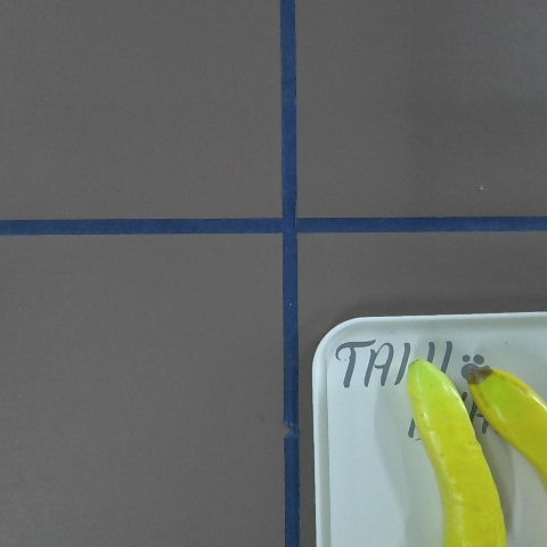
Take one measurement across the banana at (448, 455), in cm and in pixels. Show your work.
Real size ≈ 3.2 cm
Edges: (429, 460), (481, 448)
Size in pixels = √((481 − 429)² + (460 − 448)²) = 53 px
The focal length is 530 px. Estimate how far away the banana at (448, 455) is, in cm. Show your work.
Distance = focal length × real size / size in pixels = 530 × 3.2 / 53 = 32.0 cm
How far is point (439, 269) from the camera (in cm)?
35.3
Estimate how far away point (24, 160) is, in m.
0.337
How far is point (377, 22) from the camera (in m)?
0.344
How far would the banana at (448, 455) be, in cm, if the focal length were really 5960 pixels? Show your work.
Distance = focal length × real size / size in pixels = 5960 × 3.2 / 53 = 359.8 cm
